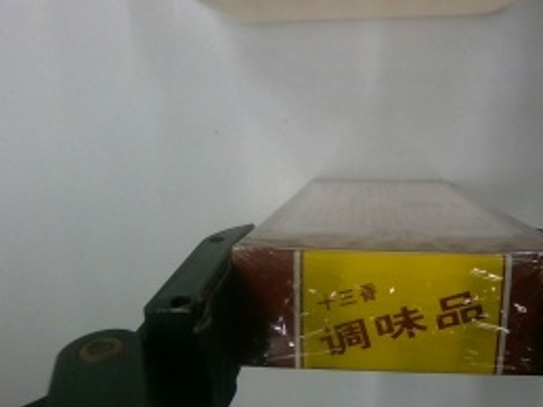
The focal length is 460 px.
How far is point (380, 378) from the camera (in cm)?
21.6
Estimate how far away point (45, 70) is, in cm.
19.3
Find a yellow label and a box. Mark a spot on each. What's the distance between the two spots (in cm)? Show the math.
Yellow label: at (401, 309), depth: about 7.7 cm
Box: at (397, 280), depth: about 7.6 cm
Gap in the image plane: about 0.5 cm
Depth gap = 7.7 - 7.6 = 0.1 cm
Straight-line distance = sqrt(gap in the image plane^2 + depth gap^2) = sqrt(0.5^2 + 0.1^2) = 0.5 cm
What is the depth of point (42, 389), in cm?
22.3
